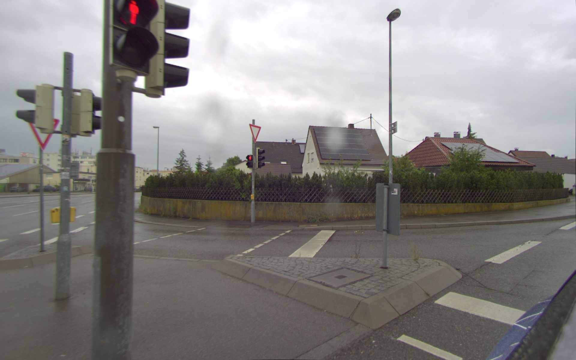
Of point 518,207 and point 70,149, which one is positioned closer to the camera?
point 70,149

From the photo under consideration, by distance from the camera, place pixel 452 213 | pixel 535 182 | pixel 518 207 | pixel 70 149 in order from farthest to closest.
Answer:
pixel 535 182 > pixel 518 207 > pixel 452 213 > pixel 70 149

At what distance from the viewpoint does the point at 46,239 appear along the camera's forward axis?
29.6 ft

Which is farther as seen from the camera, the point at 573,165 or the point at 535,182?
the point at 573,165

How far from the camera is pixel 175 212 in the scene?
15.6m

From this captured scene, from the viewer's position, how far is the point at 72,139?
412cm

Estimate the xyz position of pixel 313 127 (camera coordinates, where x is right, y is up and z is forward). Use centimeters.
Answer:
(375, 598, 3803)

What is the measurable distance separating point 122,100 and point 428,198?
12794 millimetres

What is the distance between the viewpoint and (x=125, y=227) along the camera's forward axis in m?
12.1

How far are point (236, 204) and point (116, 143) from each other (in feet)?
37.2

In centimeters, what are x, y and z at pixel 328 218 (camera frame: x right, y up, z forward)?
(185, -166, 1226)

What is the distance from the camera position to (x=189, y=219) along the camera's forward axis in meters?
14.4

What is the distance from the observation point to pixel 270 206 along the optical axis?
12944mm

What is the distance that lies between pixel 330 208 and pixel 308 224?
117cm

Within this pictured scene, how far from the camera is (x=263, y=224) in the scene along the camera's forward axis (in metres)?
11.7

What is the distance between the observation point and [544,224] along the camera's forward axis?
31.8 ft

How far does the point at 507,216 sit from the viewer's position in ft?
36.4

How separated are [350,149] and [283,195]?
83.1 feet

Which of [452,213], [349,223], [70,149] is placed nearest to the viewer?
[70,149]

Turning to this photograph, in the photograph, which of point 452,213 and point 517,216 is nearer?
point 517,216

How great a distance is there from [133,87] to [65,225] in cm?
1321

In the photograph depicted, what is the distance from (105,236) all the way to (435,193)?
12438 mm

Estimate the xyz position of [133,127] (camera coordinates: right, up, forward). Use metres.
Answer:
(-1.24, 0.38, 2.44)
